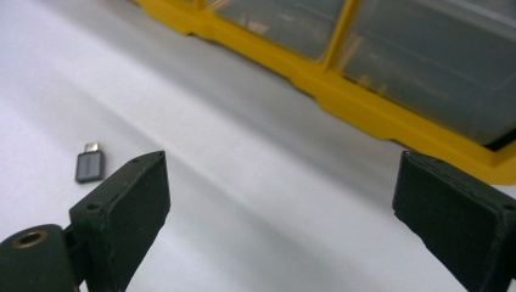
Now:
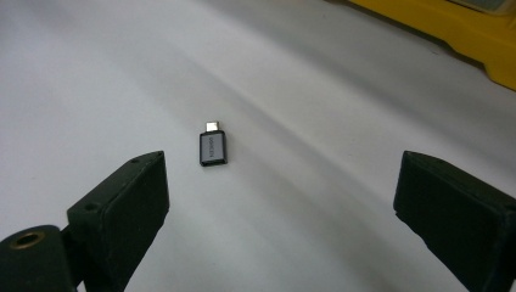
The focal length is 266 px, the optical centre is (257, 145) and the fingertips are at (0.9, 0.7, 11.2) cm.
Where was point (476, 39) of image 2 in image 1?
[304, 78]
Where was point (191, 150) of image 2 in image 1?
[68, 169]
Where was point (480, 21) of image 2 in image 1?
[305, 66]
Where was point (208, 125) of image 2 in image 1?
[88, 146]
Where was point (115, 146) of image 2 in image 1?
out of view
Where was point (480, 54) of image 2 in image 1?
[310, 89]
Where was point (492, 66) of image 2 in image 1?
[318, 98]
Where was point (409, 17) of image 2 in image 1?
[262, 59]
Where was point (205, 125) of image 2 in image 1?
[84, 147]
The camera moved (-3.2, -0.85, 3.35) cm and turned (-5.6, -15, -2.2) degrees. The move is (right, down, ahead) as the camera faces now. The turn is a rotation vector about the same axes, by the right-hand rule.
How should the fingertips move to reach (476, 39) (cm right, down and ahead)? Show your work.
In image 1: (304, 78)
Lens distortion: small
Without the rotation = (304, 78) rotated by (5.6, 15, 2.2) degrees = (388, 46)
Parallax in x = 388 - 476 = -88 px
Pixels from centre = 388 - 257 = 131 px
Depth = (focal length * move right - pixels from centre * move ahead) / parallax = (266 * (-3.2) - 131 * 3.35) / (-88) = (-851.2 - 438.85) / (-88) = -1290.05 / (-88) = 14.7 cm
Right of the camera ≈ 12.3 cm
Down from the camera ≈ -6.0 cm
Offset = (right, down, depth) - fingertips = (12.3, -6.0, 14.7) - (0.9, 0.7, 11.2) = (11.4, -6.7, 3.5) cm
Between the fingers? no
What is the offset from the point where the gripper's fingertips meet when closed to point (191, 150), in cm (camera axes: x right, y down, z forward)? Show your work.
In image 1: (68, 169)
Lens distortion: small
Without the rotation = (68, 169) rotated by (5.6, 15, 2.2) degrees = (158, 136)
Parallax in x = 158 - 191 = -33 px
Pixels from centre = 158 - 257 = -99 px
Depth = (focal length * move right - pixels from centre * move ahead) / parallax = (266 * (-3.2) - (-99) * 3.35) / (-33) = (-851.2 - (-331.65)) / (-33) = -519.55 / (-33) = 15.7 cm
Right of the camera = (x - centre x) * depth / focal length = (191 - 257) * 15.7 / 266 = -3.9 cm
Down from the camera = (y - centre y) * depth / focal length = (150 - 145) * 15.7 / 266 = 0.3 cm
Offset = (right, down, depth) - fingertips = (-3.9, 0.3, 15.7) - (0.9, 0.7, 11.2) = (-4.8, -0.4, 4.5) cm
Between the fingers? no
